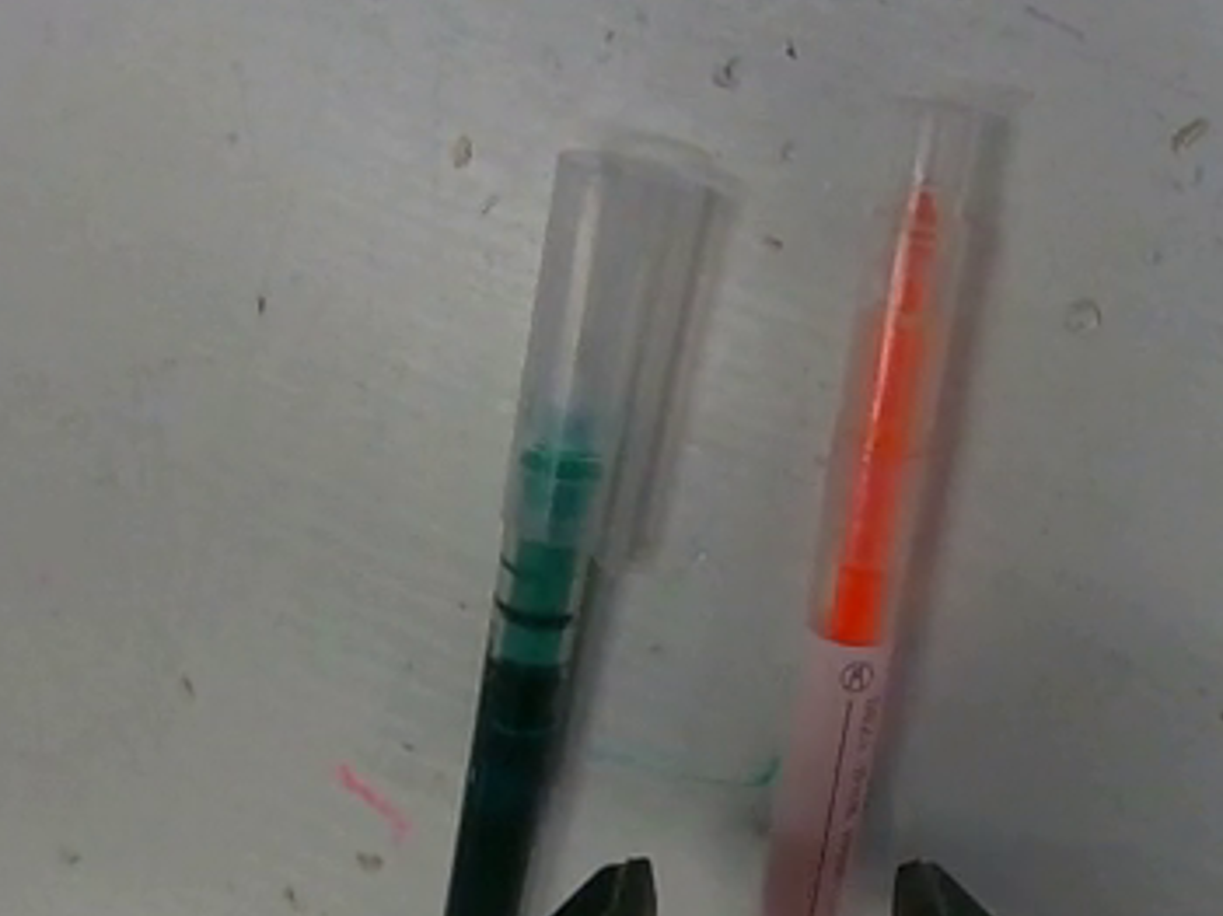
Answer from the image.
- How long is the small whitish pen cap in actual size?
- about 0.04 meters
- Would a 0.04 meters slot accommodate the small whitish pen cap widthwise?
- yep
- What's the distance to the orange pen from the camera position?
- about 0.14 meters
